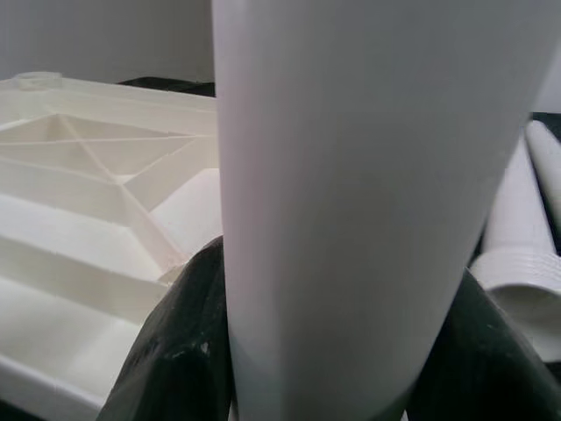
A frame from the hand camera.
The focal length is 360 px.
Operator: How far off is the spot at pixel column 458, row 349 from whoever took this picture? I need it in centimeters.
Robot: Its depth is about 5.5 cm.
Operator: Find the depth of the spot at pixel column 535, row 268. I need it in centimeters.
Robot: It's roughly 15.7 cm from the lens.
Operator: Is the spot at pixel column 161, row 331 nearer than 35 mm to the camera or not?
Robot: No
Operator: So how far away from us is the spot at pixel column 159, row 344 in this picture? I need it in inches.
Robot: 2.2 in.
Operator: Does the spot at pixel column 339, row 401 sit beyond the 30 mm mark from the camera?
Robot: Yes
